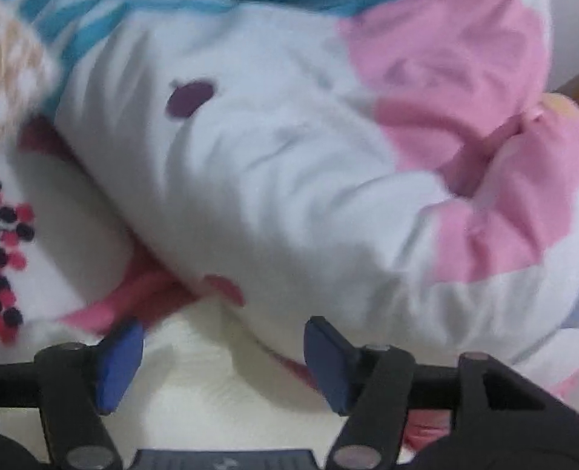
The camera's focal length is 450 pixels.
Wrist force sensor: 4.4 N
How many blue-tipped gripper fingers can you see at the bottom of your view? Two.
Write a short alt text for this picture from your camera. A robot gripper hovers over a pile of rumpled white, pink and cream fabrics.
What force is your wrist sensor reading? 4.4 N.
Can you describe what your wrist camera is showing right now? My gripper is at the bottom of the view, above a heap of soft, crumpled fabric. Most of the fabric is white with pink areas and dark spots, with a plain cream piece lower down. There is also some teal fabric along the top edge.
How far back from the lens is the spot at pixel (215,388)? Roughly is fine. About 242 millimeters from the camera.
